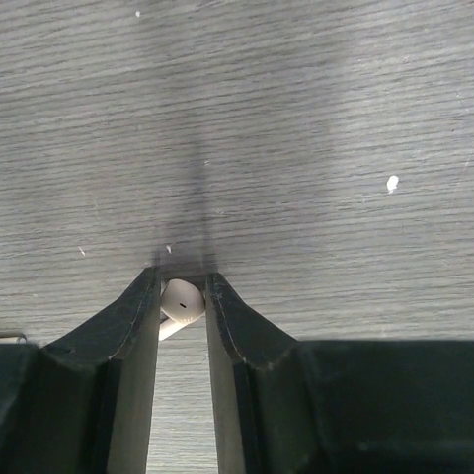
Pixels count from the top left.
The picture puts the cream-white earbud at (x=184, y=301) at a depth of 149 millimeters.
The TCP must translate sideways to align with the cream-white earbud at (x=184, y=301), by 1 millimeter right.
